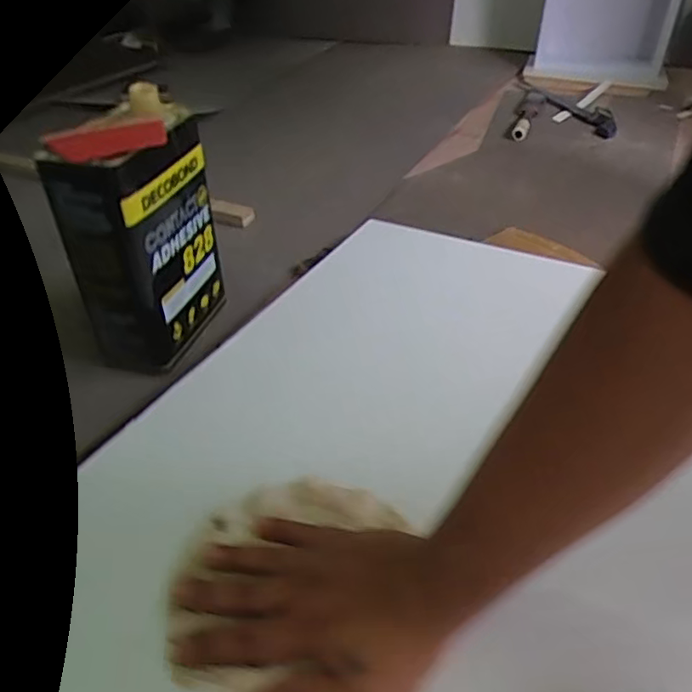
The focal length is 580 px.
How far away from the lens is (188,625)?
37.3 cm

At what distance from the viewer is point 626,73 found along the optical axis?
1.363m

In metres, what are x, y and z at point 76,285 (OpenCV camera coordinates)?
(-0.270, -0.061, 0.582)

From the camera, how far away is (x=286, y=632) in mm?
354

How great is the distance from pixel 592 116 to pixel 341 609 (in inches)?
46.91

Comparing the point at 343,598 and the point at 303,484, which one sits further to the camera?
the point at 303,484

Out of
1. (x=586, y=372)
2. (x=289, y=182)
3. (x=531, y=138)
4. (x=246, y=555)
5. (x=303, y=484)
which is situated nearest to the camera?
(x=586, y=372)

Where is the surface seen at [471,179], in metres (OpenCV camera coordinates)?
(0.225, -0.298, 1.042)

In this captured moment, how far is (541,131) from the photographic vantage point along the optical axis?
115.4cm

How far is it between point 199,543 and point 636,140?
110.3cm

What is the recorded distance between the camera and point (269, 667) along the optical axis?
1.134ft

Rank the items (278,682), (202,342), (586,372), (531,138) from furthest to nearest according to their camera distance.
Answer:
(531,138), (202,342), (278,682), (586,372)

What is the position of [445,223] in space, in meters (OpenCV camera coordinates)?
(0.177, -0.218, 1.033)

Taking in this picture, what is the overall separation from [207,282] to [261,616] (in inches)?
17.02

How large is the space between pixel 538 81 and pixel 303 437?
1108 millimetres

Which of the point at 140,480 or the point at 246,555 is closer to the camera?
the point at 246,555

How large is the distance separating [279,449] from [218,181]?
95.9cm

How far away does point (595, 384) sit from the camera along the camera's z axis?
0.284 meters

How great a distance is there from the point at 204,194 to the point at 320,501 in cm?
38.6

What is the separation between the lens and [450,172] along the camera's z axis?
3.445 ft

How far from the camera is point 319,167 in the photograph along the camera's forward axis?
1.384 metres

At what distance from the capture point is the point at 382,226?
0.805 meters
